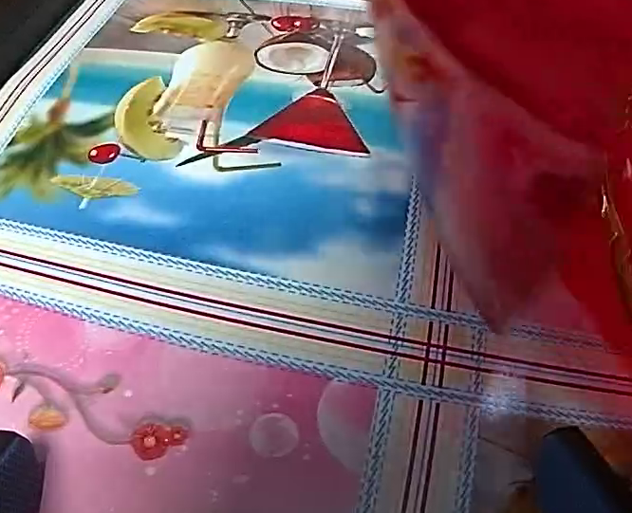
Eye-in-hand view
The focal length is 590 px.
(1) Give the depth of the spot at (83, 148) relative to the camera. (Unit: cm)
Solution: Somewhere near 16.4 centimetres.
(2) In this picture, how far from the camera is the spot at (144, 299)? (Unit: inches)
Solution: It's about 5.2 inches away.
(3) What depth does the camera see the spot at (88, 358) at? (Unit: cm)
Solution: Roughly 12.3 centimetres.
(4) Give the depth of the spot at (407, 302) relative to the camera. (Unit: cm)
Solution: Its depth is about 13.6 centimetres.
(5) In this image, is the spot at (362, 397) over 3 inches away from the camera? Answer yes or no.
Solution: yes
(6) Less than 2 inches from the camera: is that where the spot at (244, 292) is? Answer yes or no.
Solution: no
